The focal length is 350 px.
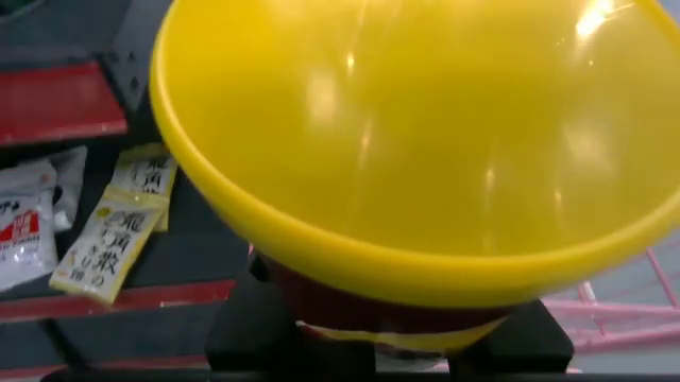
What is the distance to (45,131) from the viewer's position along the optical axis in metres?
0.220

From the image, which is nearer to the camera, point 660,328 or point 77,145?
point 660,328

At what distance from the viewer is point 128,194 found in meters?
0.628

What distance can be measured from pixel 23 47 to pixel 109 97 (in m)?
0.054

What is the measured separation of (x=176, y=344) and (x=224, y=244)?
0.481 m

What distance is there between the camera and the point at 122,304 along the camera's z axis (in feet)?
1.865

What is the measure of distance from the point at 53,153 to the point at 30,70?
2.085 ft

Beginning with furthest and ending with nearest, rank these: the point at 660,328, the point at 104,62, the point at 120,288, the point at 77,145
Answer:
the point at 77,145 > the point at 120,288 > the point at 660,328 > the point at 104,62

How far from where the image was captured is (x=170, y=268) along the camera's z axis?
57.1 centimetres

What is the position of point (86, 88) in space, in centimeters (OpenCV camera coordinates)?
(-14.8, -6.1, 20.4)

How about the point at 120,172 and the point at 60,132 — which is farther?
the point at 120,172

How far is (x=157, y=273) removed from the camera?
0.568 m

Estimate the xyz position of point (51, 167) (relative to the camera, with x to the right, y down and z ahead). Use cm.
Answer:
(-52.0, -4.6, 63.1)

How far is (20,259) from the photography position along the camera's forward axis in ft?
1.894

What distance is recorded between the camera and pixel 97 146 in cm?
69.6

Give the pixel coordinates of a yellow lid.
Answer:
[425, 138]

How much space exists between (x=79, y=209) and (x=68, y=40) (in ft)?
1.821

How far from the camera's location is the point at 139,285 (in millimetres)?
561
